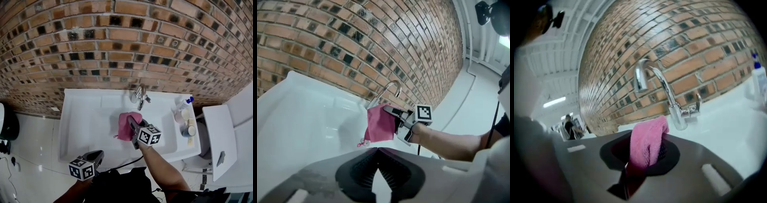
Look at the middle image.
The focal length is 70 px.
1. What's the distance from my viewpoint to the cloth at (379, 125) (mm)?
Roughly 313 mm.
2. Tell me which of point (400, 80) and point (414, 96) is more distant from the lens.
Point (414, 96).
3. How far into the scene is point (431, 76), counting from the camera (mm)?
Roughly 734 mm.
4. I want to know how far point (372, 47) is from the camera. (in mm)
Roughly 354 mm.
